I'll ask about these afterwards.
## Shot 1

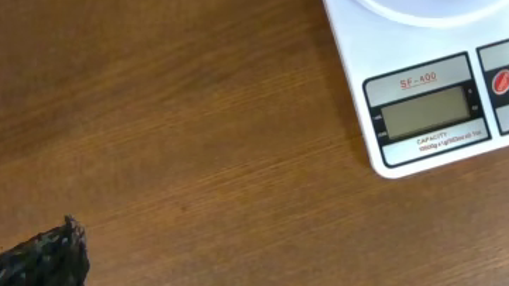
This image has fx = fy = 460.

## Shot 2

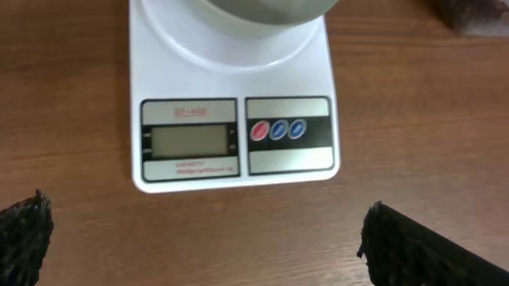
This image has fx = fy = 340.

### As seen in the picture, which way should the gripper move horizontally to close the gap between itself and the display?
left

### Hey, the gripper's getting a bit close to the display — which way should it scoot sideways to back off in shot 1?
left

